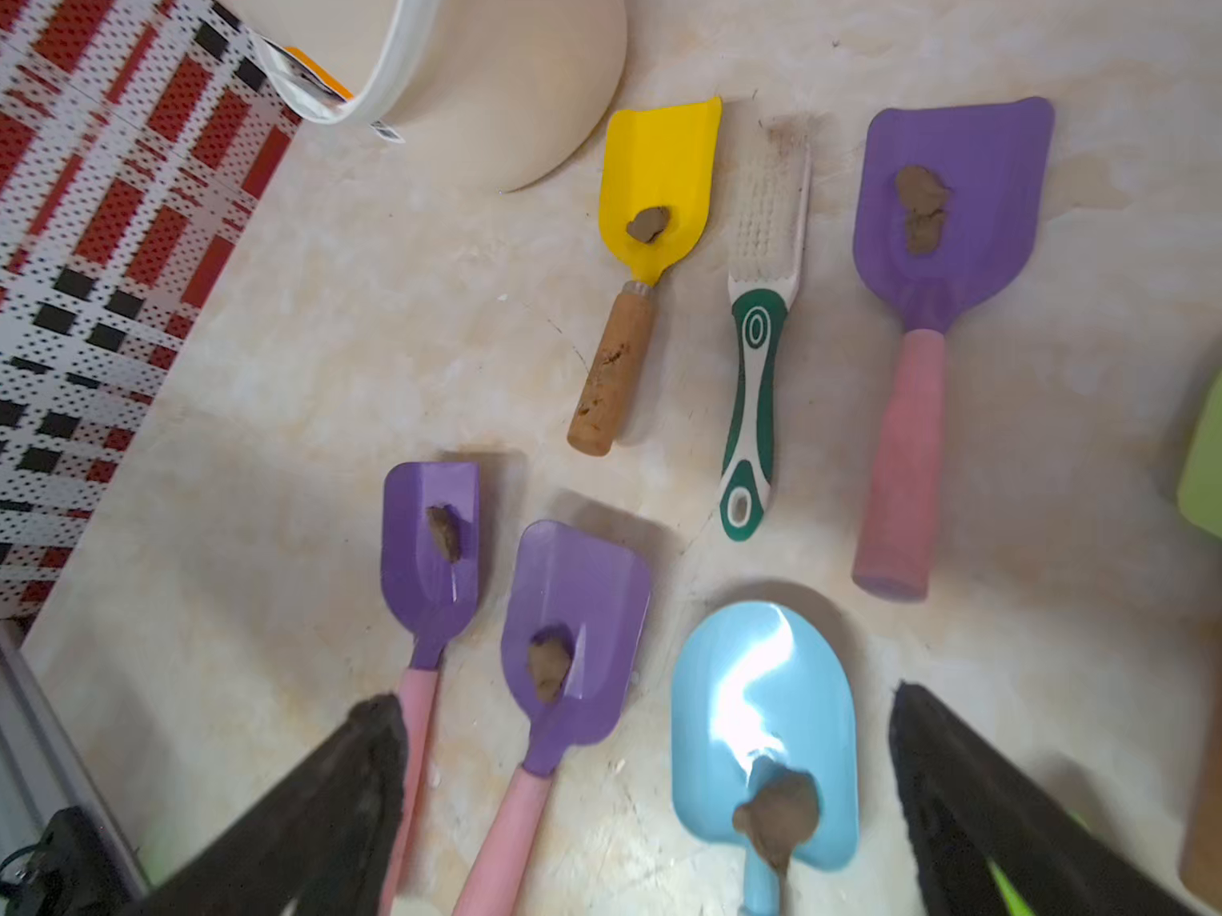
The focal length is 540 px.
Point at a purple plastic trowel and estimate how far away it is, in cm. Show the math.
Position in the image: (980, 147)
Edges: (886, 596), (963, 107)
Apparent size = √((963 - 886)² + (596 - 107)²) = 495 px
Actual size ≈ 20.0 cm
Depth = focal length × actual size / apparent size = 540 × 20.0 / 495 = 21.8 cm
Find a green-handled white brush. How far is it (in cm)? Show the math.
Position in the image: (777, 154)
Edges: (733, 538), (781, 118)
Apparent size = √((781 - 733)² + (538 - 118)²) = 423 px
Actual size ≈ 21.5 cm
Depth = focal length × actual size / apparent size = 540 × 21.5 / 423 = 27.4 cm
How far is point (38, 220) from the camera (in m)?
0.42
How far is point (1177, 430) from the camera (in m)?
0.19
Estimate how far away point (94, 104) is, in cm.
42.3
